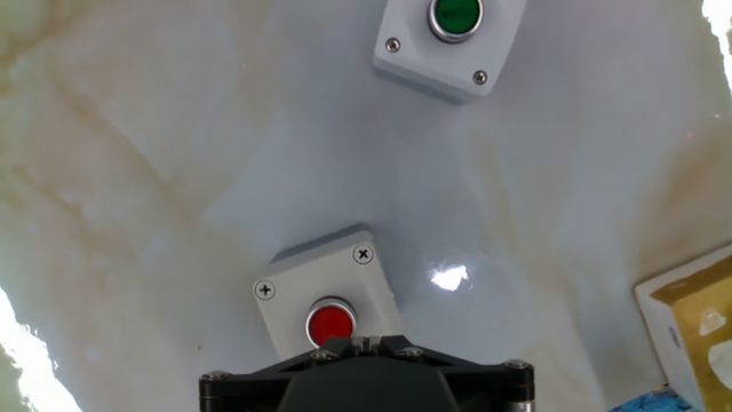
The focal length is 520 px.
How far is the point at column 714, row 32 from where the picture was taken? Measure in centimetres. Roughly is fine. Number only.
37
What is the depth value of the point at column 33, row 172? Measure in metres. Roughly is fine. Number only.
0.37
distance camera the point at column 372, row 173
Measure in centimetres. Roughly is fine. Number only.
37
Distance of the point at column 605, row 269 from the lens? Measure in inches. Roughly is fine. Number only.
15
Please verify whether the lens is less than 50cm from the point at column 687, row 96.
Yep
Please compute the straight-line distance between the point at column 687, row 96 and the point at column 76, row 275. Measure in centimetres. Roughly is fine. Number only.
46
